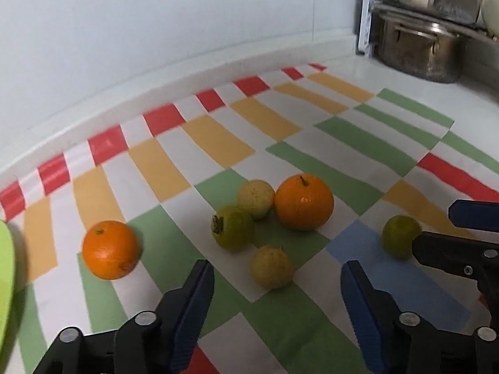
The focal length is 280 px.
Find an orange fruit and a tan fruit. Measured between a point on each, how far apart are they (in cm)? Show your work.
Orange fruit: at (111, 247), depth: about 15.0 cm
Tan fruit: at (271, 268), depth: about 15.1 cm
Gap across the image: about 10.2 cm
Depth gap = 15.1 - 15.0 = 0.1 cm
Distance = sqrt(gap across the image^2 + depth gap^2) = sqrt(10.2^2 + 0.1^2) = 10.2 cm
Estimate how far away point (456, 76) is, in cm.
43.8
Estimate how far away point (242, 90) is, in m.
0.360
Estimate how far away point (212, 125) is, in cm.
30.3
